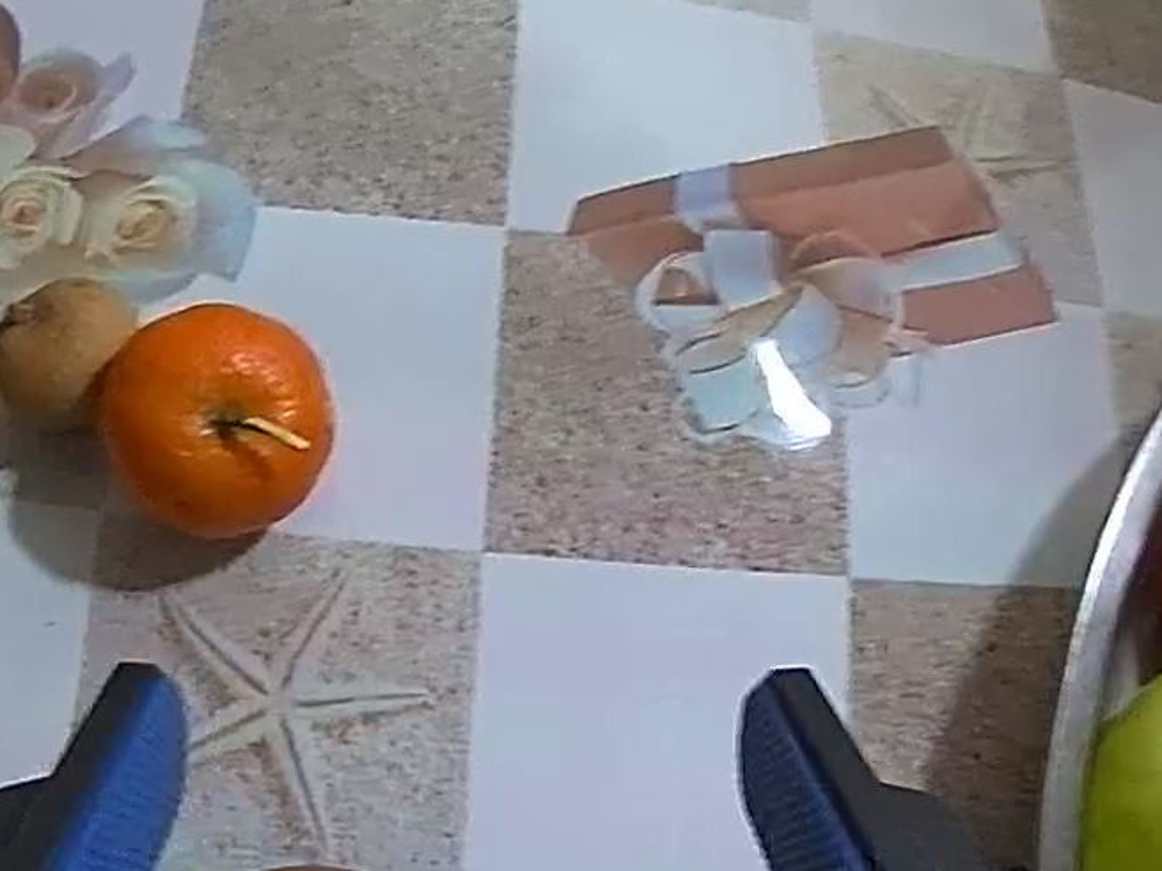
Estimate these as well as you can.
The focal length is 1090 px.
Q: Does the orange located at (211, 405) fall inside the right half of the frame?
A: No.
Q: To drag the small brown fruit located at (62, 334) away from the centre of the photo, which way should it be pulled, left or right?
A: Left.
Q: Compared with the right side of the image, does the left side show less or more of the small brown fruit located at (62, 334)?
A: More.
